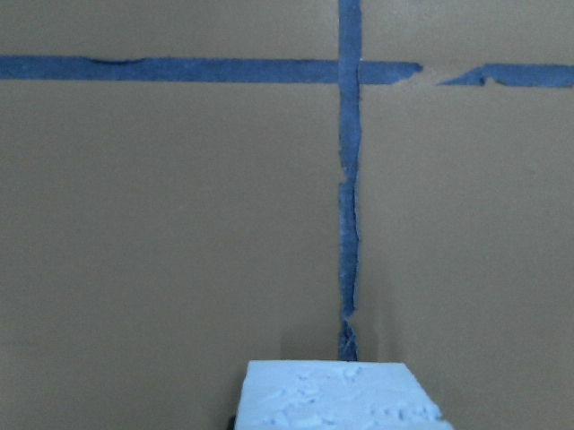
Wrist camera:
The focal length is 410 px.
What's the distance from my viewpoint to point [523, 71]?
18.5 centimeters.

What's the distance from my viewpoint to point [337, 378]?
14.7 centimeters.

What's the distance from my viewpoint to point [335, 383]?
14.4 centimeters.

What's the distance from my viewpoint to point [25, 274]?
17.5 centimeters.

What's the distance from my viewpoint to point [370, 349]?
18.3 centimeters.

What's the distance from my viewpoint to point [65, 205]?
17.6 centimeters.

